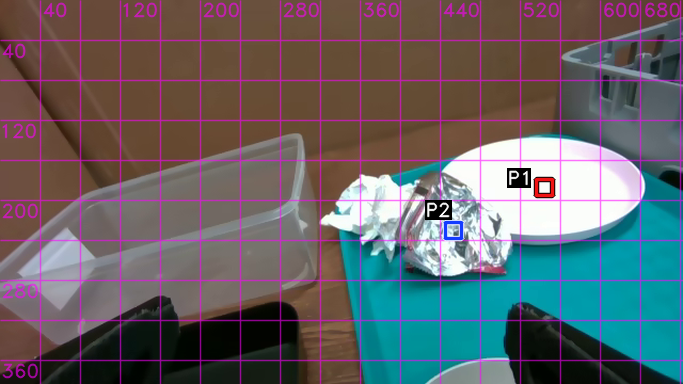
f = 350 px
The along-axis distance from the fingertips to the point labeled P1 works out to 26.4 centimetres.
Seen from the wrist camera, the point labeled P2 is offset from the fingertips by 9.7 centimetres right.
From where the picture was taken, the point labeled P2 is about 30.1 centimetres away.
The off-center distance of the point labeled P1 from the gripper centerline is 21.6 centimetres right.
